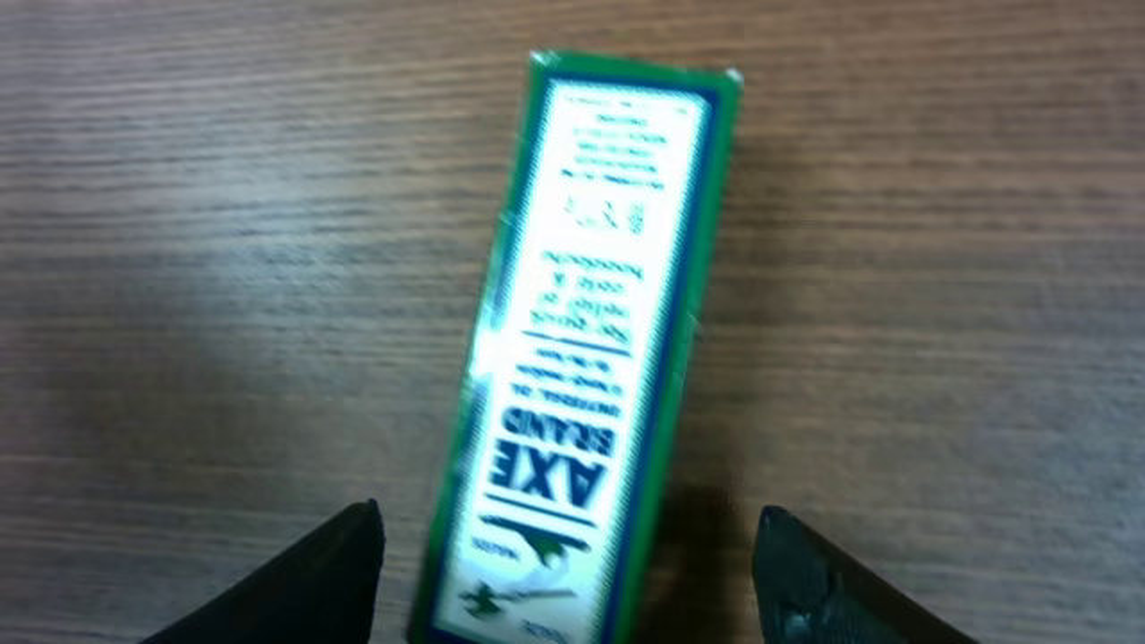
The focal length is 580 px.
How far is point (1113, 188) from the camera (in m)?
0.097
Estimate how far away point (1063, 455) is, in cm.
9.4
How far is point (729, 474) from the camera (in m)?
0.102
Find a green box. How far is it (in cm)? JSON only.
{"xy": [542, 528], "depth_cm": 8.1}
